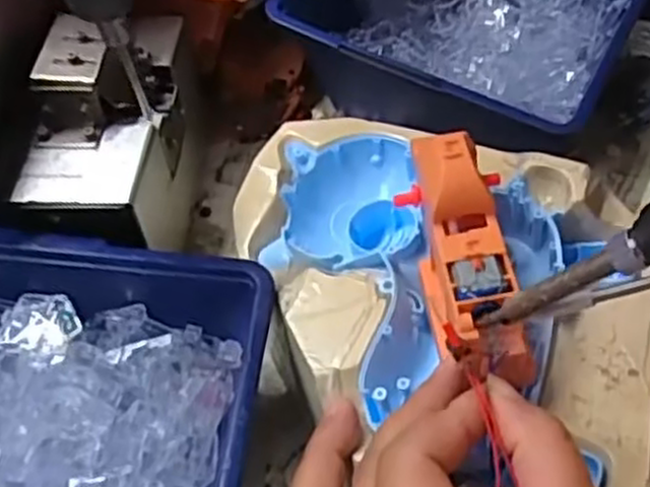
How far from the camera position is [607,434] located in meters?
0.27

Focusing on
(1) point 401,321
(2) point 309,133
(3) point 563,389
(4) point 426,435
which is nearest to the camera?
(4) point 426,435

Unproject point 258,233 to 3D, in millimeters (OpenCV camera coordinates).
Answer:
(-29, -5, 355)

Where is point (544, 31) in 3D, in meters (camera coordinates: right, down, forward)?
(0.119, -0.114, 0.405)

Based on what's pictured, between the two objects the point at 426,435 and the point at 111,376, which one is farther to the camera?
the point at 111,376

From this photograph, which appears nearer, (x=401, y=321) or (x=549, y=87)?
(x=401, y=321)

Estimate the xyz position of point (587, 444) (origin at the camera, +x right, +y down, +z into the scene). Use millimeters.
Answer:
(92, 70, 270)

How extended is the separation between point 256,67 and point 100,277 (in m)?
0.17

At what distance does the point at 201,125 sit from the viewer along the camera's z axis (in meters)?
0.42

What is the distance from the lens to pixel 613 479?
26.1 centimetres

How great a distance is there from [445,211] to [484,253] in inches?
0.84

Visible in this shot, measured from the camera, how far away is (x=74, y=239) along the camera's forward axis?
0.31m

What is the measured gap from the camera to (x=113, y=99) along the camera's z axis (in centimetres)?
33.1

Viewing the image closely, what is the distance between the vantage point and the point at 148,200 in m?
0.40

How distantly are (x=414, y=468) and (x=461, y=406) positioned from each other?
2.9 cm

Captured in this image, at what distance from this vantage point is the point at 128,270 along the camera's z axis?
0.31 metres

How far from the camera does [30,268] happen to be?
1.038ft

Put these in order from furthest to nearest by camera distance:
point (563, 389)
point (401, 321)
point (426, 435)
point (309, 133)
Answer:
1. point (309, 133)
2. point (401, 321)
3. point (563, 389)
4. point (426, 435)

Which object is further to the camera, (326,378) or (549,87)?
(549,87)

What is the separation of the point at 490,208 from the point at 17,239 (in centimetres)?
17.9

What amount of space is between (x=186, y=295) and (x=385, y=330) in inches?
3.21

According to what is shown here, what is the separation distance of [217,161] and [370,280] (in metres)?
0.16

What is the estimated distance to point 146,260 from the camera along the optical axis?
31.3 centimetres
